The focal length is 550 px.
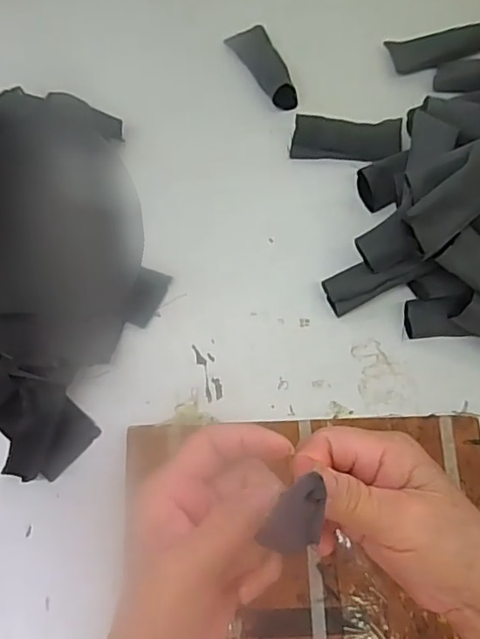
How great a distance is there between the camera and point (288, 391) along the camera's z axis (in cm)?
44.8

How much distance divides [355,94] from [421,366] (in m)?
0.295

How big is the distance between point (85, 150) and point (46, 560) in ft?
1.195

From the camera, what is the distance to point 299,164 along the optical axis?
543 millimetres

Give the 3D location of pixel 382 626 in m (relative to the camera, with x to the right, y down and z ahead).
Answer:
(0.099, 0.212, 0.363)

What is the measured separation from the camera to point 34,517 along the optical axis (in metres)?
0.406

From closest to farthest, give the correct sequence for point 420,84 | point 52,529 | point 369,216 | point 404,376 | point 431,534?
1. point 431,534
2. point 52,529
3. point 404,376
4. point 369,216
5. point 420,84

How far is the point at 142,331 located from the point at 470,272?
0.265m

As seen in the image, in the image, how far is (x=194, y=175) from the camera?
54.2 cm

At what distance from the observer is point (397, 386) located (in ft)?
1.475

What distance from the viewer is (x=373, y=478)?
10.08 inches

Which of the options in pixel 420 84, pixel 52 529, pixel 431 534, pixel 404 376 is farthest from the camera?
pixel 420 84

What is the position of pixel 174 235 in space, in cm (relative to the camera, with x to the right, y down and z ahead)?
(-5.9, -7.4, 50.8)

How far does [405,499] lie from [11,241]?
39.8cm

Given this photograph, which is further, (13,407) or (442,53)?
(442,53)

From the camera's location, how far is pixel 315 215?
516 mm

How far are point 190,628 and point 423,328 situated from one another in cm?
31.6

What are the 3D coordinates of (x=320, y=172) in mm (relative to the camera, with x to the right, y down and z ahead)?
(76, -137, 536)

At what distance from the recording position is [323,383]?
1.476ft

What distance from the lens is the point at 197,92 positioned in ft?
1.912

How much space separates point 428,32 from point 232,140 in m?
0.226

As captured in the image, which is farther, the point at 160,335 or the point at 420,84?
the point at 420,84
